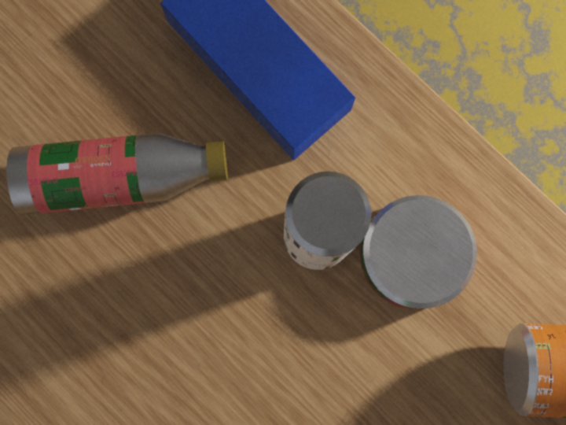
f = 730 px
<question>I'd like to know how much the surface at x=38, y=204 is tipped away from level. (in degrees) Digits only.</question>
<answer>59</answer>
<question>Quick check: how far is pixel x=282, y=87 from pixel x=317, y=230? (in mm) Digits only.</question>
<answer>156</answer>
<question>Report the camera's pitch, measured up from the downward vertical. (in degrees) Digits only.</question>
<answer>8</answer>
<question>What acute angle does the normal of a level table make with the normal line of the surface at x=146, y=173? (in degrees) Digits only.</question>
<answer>21</answer>
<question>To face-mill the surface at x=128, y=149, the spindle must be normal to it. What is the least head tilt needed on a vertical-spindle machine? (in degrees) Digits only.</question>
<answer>24</answer>
